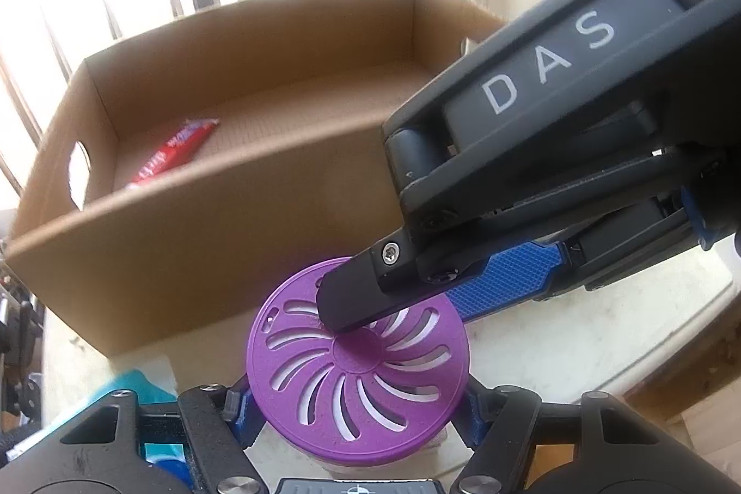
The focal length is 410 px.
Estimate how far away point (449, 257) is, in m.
0.079
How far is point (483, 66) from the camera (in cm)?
6.1
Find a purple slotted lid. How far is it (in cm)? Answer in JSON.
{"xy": [369, 395], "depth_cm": 11.3}
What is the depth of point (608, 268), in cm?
11.4
